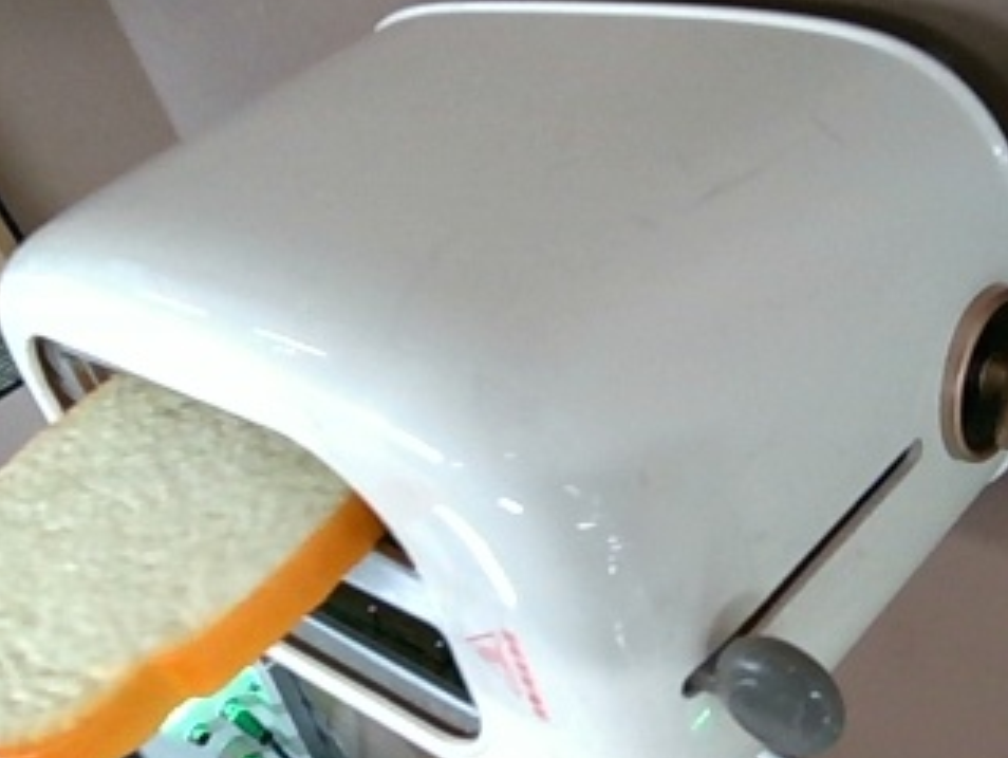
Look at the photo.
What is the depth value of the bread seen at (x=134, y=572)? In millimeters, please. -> Roughly 252 millimeters.
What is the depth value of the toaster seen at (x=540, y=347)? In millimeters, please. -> Roughly 207 millimeters.
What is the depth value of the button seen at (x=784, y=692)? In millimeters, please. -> Roughly 203 millimeters.
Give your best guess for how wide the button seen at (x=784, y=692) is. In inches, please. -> I'd estimate 1.0 inches.
